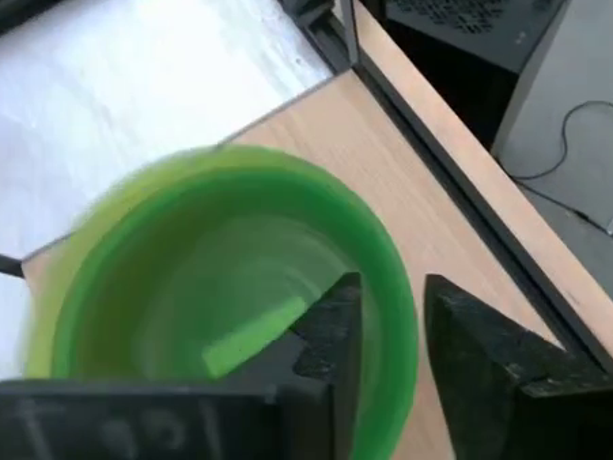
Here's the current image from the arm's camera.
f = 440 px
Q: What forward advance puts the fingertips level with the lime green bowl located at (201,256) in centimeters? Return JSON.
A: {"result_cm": 5.2}
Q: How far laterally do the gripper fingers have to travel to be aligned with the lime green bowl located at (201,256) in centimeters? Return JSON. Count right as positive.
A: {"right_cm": -6.6}
